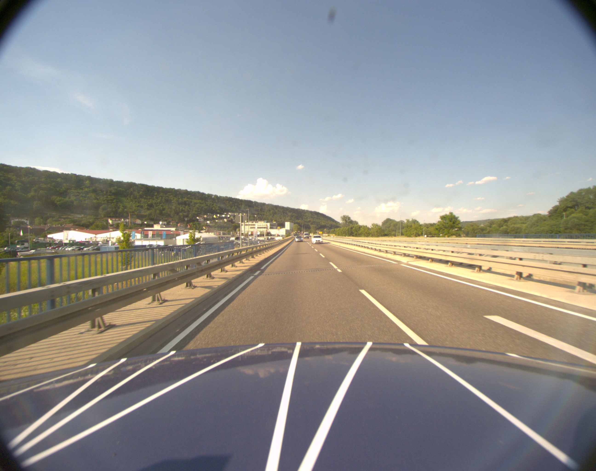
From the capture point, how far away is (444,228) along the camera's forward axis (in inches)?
1941

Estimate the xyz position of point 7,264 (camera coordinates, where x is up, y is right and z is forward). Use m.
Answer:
(-1.93, -21.09, 15.14)

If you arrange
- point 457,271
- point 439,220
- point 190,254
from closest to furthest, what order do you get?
point 190,254, point 457,271, point 439,220

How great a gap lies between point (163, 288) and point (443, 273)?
33.1 feet

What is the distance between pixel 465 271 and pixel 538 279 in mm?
3744

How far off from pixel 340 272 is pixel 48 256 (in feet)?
210

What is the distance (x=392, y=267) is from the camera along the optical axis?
11.5 metres

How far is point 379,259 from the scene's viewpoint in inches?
587

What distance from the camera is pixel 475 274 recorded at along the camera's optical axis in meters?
8.29

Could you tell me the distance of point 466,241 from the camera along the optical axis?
21397 mm

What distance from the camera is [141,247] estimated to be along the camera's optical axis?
46607 mm

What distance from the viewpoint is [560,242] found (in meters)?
14.8

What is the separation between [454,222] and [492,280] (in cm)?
4731

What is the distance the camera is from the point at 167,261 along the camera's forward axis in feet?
22.3

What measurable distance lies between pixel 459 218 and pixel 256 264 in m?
50.6

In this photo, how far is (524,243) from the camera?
1592 centimetres

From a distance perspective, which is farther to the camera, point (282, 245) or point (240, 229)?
point (282, 245)

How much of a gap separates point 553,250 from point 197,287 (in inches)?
842

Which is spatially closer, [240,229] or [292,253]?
[240,229]

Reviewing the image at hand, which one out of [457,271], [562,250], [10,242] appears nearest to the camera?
[457,271]

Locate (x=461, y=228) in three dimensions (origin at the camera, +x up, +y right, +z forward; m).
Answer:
(1.90, 34.96, 45.16)

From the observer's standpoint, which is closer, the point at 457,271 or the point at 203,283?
the point at 203,283

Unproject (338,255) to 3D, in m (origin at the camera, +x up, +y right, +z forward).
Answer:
(-1.66, 3.76, 20.01)
